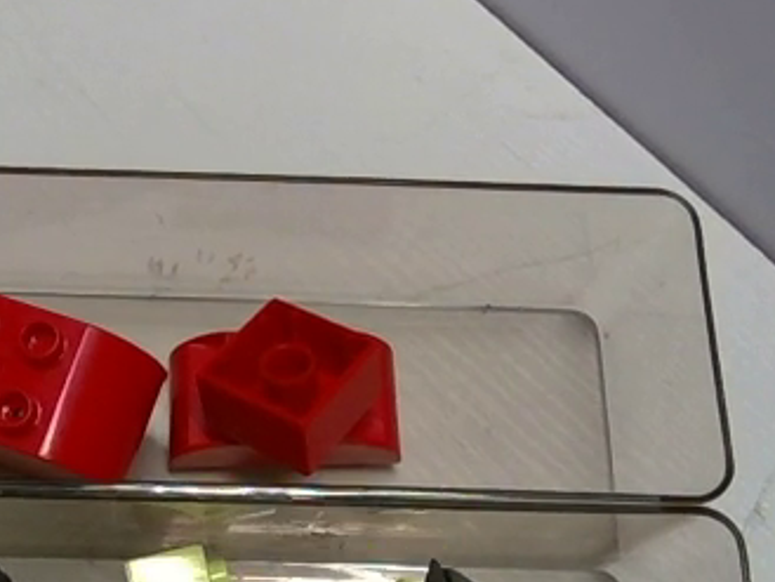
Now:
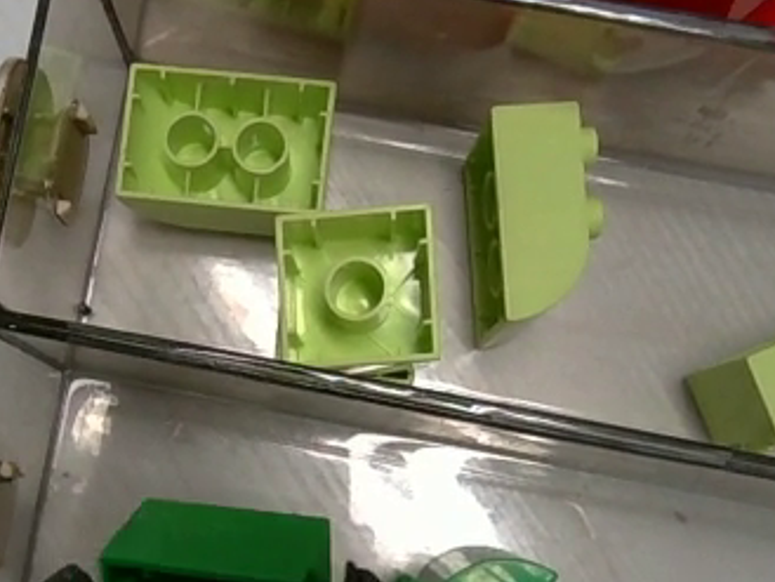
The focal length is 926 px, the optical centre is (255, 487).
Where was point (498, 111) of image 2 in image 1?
[135, 565]
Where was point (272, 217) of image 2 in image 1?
out of view
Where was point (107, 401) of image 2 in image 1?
out of view
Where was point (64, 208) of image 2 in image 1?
out of view
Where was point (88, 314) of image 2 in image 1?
out of view
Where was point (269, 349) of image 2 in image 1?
out of view
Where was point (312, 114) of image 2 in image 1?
out of view
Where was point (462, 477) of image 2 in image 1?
out of view
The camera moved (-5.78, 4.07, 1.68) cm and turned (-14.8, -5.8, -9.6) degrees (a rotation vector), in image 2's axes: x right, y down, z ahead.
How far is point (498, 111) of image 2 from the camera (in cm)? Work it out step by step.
Same point in image 1: (135, 565)
Lens distortion: small
Without the rotation = (135, 565) rotated by (14.8, 5.8, 9.6) degrees = (237, 312)
Disparity in x = 237 - 498 = -261 px
Pixels from centre = 237 - 255 = -18 px
Depth = (focal length × move right - pixels from centre × move ahead) / disparity = (926 × (-5.78) - (-18) × 1.68) / (-261) = (-5352.28 - (-30.24)) / (-261) = -5322.04 / (-261) = 20.4 cm
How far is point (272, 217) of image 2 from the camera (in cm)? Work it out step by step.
Same point in image 1: out of view, so can't triangulate
Estimated depth ≈ 21.4 cm
